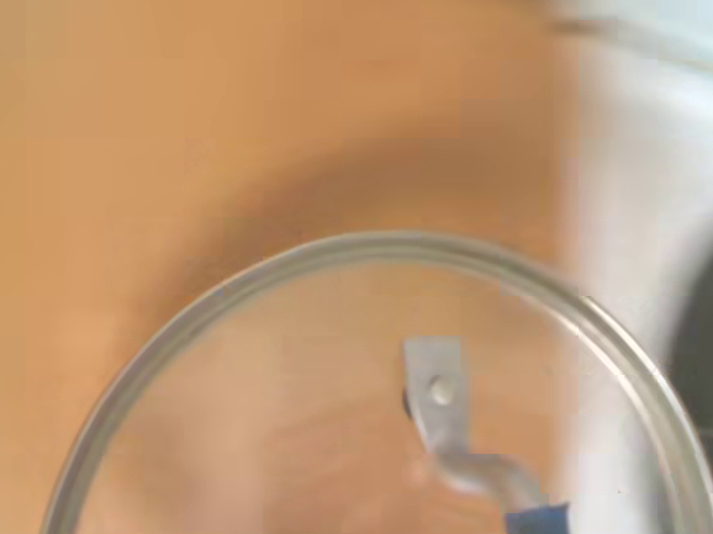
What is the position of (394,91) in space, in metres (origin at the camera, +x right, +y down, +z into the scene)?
(0.014, -0.066, 0.279)

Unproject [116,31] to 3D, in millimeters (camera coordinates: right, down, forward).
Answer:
(-80, -79, 250)

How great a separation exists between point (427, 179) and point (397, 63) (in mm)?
44

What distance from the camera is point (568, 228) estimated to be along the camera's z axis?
0.303 metres

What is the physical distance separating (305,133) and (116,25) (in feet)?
0.237

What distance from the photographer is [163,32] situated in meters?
0.255

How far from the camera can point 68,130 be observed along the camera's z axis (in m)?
0.247

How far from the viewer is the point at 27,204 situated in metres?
0.244

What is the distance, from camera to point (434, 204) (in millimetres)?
285

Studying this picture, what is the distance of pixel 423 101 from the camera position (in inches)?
11.12

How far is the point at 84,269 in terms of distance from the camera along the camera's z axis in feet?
0.818

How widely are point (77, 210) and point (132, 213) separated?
0.058 feet

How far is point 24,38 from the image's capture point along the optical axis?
243 millimetres

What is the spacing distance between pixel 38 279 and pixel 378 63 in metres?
0.142

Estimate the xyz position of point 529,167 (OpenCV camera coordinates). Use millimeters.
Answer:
(69, -40, 297)

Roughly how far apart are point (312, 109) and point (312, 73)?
13mm

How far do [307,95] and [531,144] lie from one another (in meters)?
0.092

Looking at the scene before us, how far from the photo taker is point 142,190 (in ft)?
0.834
